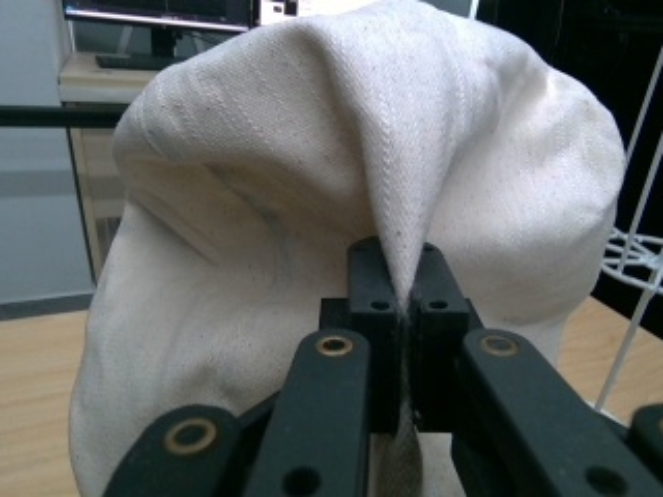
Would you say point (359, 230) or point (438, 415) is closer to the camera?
point (438, 415)

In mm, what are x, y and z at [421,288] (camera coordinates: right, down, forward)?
(17, 8, 86)

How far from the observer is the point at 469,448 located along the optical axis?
7.6 cm

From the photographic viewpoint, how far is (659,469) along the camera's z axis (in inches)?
2.04

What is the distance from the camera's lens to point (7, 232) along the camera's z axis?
125.2 cm

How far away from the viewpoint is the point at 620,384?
1.599ft

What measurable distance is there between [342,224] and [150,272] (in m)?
0.068

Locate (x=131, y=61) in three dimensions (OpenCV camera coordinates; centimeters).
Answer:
(-66.0, -62.0, 148.7)

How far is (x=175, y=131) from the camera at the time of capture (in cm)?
10.3

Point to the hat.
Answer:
[361,177]

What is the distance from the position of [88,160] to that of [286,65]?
136.9cm

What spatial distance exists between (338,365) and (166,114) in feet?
0.233

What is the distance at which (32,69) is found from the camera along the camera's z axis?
117.1 centimetres

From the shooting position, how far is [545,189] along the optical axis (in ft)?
0.438

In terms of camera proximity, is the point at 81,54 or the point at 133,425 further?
the point at 81,54

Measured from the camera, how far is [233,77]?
3.94 inches

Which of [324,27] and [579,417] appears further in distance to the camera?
[324,27]

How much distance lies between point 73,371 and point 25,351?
0.212ft
